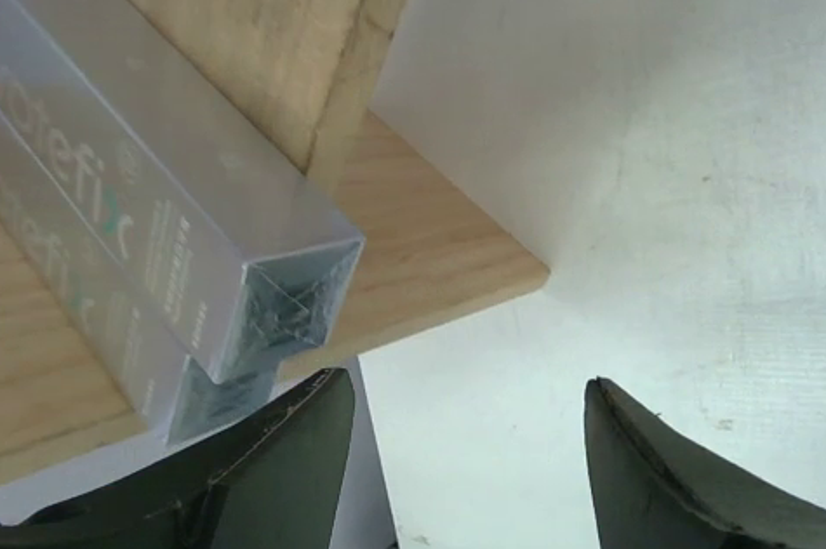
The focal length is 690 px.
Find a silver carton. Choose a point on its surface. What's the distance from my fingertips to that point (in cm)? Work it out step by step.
Where the fingertips would meet: pixel (465, 392), depth ~ 14.9 cm
Silver carton: pixel (239, 249), depth ~ 16.5 cm
Forward = object depth - fingertip depth = 16.5 - 14.9 = 1.6 cm
Right of the fingertips ~ -5.5 cm
Down from the fingertips ~ -3.3 cm
Distance = sqrt(forward**2 + right**2 + down**2) = sqrt(1.6**2 + (-5.5)**2 + (-3.3)**2) = 6.6 cm
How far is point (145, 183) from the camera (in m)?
0.182
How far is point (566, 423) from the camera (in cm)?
43.2
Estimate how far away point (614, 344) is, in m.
0.398
